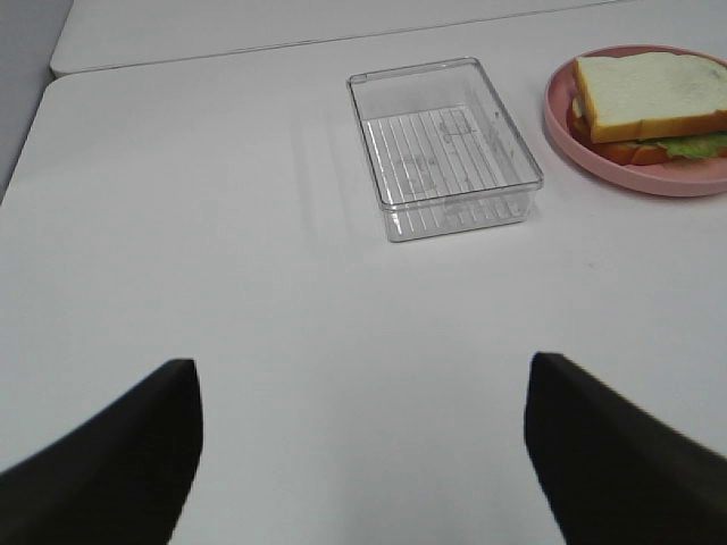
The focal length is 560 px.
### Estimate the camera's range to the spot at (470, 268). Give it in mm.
451

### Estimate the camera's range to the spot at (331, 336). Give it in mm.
414

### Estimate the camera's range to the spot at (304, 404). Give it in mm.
380

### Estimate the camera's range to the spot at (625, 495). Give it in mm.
82

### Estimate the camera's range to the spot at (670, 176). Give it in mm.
497

